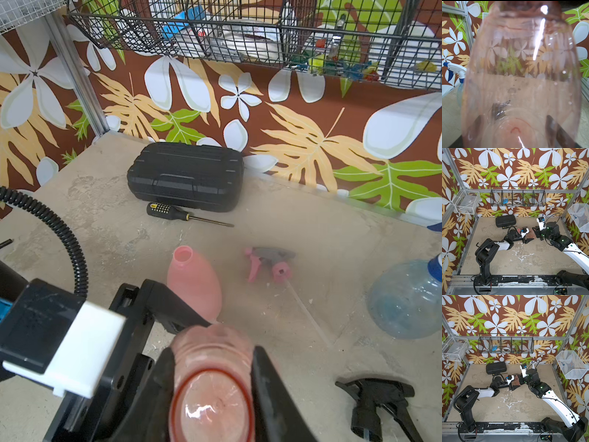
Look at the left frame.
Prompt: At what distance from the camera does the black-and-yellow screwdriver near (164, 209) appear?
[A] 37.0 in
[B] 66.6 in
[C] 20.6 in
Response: [C]

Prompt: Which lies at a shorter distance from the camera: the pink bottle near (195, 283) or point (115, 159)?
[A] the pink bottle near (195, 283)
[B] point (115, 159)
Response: [A]

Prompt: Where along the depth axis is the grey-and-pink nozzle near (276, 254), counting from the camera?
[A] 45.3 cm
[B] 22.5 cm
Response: [A]

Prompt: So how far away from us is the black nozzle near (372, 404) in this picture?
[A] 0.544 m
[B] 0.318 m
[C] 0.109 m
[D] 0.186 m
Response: [B]

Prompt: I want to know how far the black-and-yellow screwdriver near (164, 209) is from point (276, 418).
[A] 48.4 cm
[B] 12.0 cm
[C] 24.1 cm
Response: [A]

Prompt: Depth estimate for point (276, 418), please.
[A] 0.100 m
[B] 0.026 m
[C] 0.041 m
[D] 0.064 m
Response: [D]

